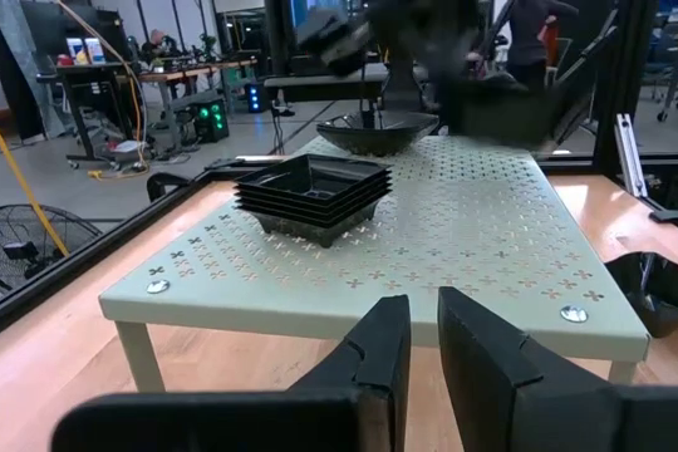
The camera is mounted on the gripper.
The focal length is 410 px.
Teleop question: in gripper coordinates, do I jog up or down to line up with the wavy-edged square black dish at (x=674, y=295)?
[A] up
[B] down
B
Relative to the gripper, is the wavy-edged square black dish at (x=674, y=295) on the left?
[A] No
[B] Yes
A
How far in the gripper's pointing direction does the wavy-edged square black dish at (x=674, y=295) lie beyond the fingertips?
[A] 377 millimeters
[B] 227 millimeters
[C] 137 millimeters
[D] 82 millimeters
B
